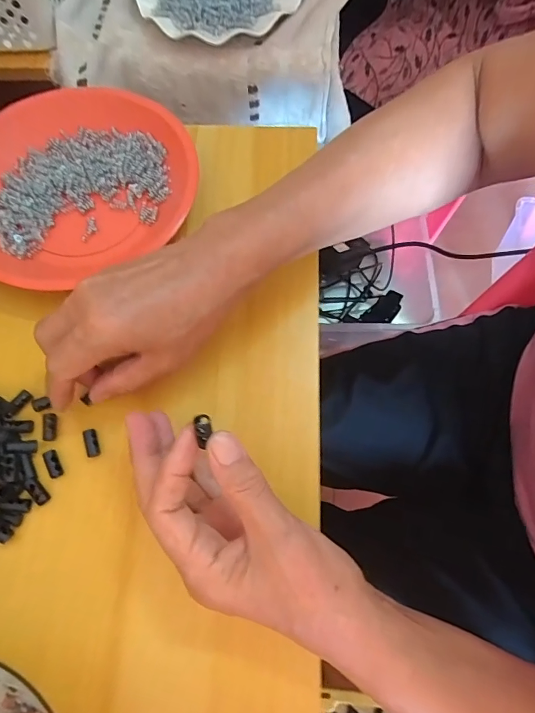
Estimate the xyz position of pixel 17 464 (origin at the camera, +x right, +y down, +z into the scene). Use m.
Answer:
(-0.162, 0.071, 0.255)

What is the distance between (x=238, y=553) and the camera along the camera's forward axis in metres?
0.195

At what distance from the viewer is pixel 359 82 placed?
0.588 metres

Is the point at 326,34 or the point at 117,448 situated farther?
the point at 326,34

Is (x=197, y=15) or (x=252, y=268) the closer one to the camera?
(x=252, y=268)

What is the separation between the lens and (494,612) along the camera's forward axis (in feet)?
1.125

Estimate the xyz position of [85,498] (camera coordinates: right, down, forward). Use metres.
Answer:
(-0.122, 0.095, 0.264)

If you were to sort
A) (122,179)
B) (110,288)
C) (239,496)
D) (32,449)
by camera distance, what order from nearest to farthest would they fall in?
(239,496) < (110,288) < (32,449) < (122,179)

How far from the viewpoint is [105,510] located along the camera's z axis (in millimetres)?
262

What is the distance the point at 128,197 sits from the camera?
347 mm

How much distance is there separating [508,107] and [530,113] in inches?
0.50

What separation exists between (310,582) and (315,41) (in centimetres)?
51.3

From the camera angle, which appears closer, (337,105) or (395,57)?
(337,105)

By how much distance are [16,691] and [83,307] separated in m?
0.214

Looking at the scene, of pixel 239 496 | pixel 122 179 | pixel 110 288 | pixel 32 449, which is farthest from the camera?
pixel 122 179

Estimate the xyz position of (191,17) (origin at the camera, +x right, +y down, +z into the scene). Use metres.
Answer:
(-0.081, -0.351, 0.454)

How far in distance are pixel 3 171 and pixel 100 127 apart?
0.301ft

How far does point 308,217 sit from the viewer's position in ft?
0.865

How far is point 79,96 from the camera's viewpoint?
1.212 feet

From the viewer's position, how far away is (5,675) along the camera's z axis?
214mm

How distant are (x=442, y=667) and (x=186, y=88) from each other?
1.830 ft

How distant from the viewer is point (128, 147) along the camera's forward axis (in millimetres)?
358

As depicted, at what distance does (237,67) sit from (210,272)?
0.338 metres
